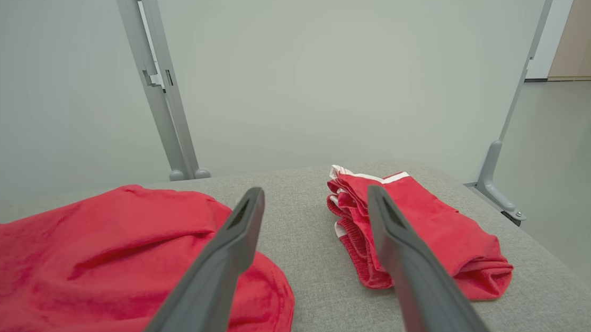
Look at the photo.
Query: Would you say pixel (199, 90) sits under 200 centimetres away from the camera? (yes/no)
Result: yes
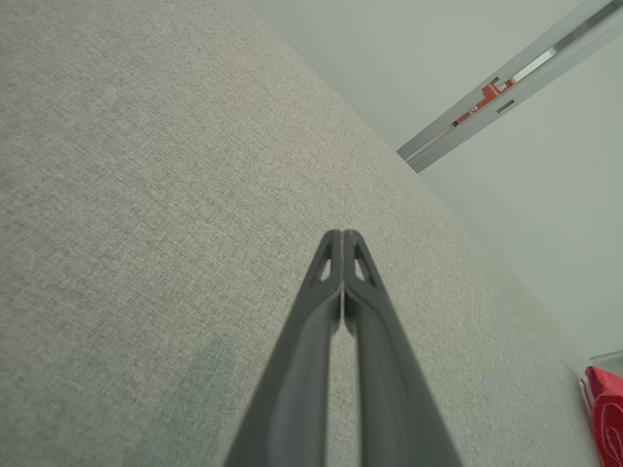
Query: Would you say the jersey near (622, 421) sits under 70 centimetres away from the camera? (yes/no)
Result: yes
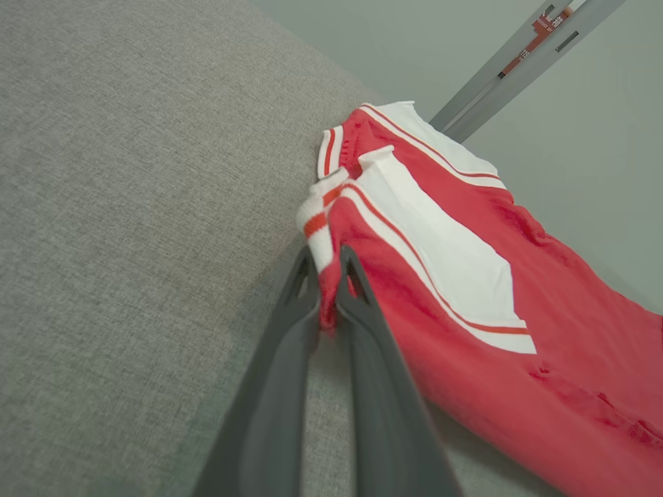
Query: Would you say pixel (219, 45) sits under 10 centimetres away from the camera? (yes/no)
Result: no
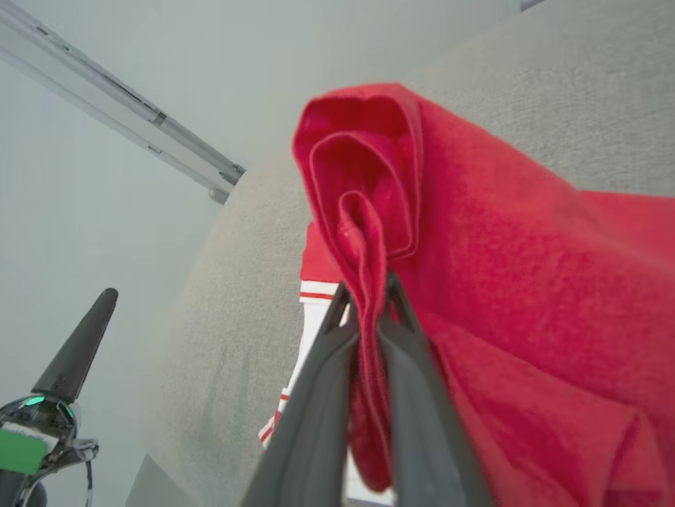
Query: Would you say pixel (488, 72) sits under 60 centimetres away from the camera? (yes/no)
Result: yes
